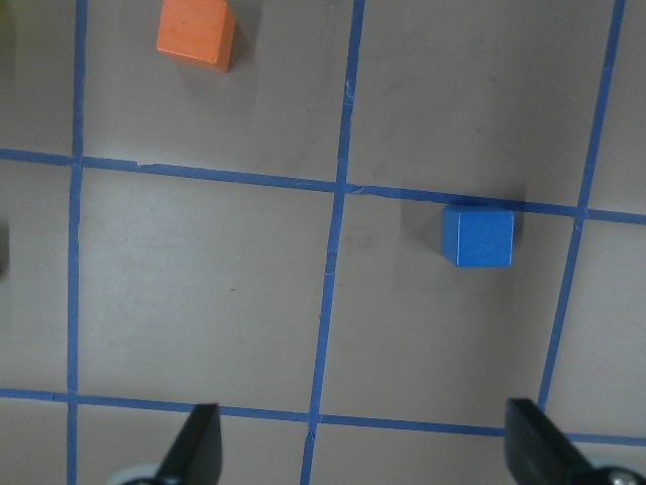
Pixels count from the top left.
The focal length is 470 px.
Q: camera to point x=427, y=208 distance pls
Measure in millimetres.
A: Depth: 451 mm.
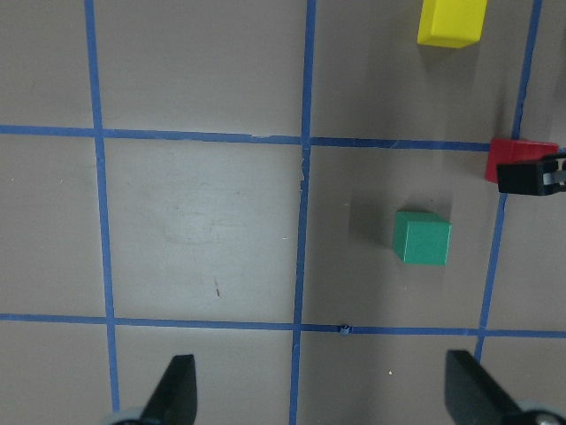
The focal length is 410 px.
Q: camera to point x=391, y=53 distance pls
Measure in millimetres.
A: Depth: 451 mm.
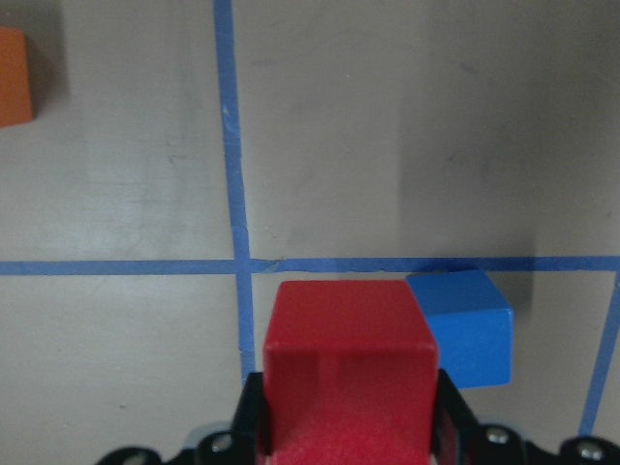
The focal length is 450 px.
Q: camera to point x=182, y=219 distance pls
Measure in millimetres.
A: Depth: 272 mm.
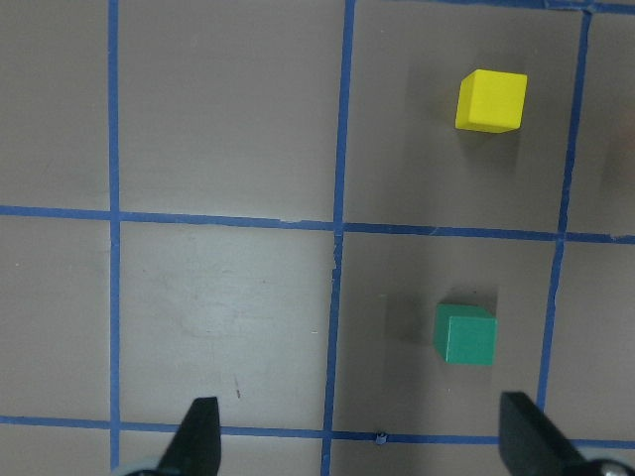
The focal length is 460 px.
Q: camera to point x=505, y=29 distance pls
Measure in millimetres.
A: Depth: 470 mm.
